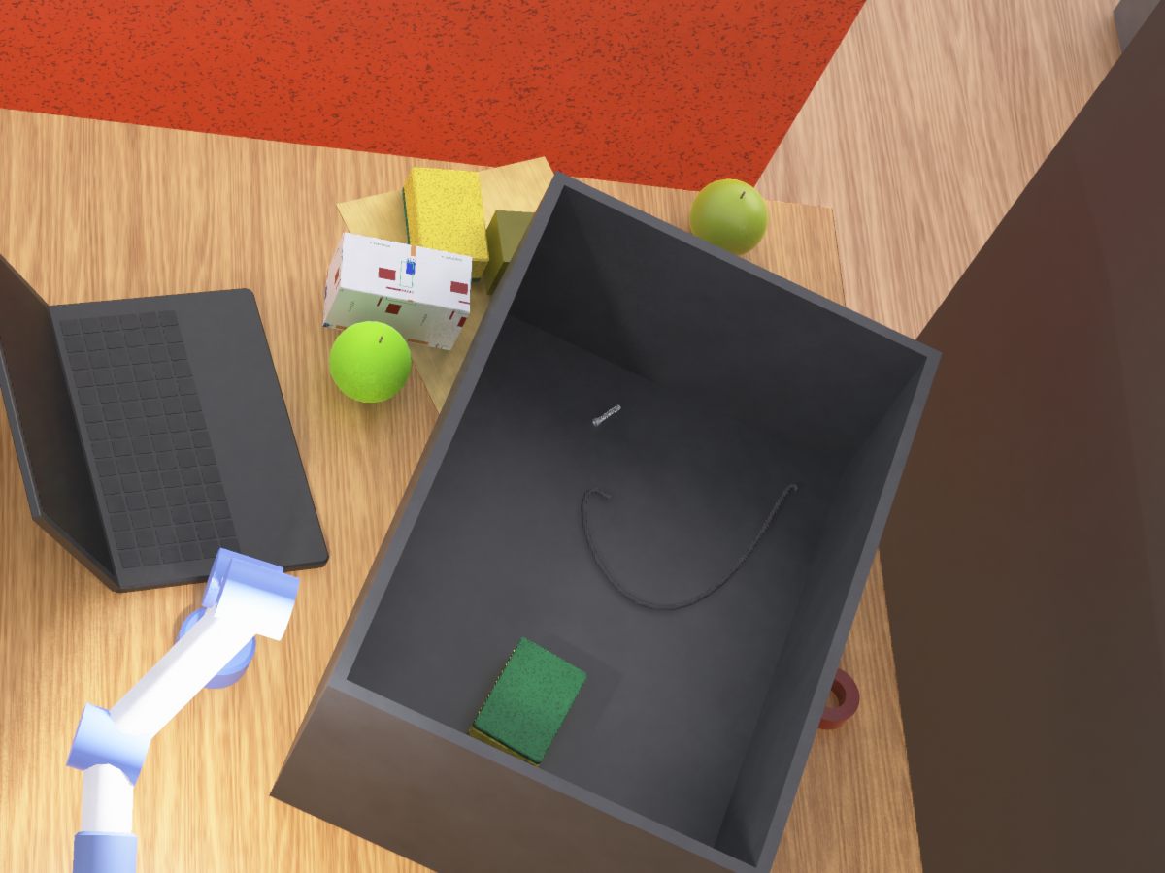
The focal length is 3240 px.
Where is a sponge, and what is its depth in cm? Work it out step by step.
Position in the image: (528, 702)
Opposite edges: (494, 685), (561, 723)
Size in pixels = √((561 - 494)² + (723 - 685)²) = 77 px
Physical size ≈ 6.9 cm
Distance from the camera = focal length · physical size / size in pixels = 3240 · 6.9 / 77 = 290.3 cm
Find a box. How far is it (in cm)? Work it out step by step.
Position in the image: (398, 289)
Opposite edges: (327, 278), (469, 304)
Size in pixels = √((469 - 327)² + (304 - 278)²) = 144 px
Physical size ≈ 13.8 cm
Distance from the camera = focal length · physical size / size in pixels = 3240 · 13.8 / 144 = 310.5 cm
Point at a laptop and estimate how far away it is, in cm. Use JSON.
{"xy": [153, 434], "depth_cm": 297.9}
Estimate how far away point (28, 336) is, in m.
2.90
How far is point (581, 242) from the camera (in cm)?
305.9
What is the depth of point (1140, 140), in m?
3.15
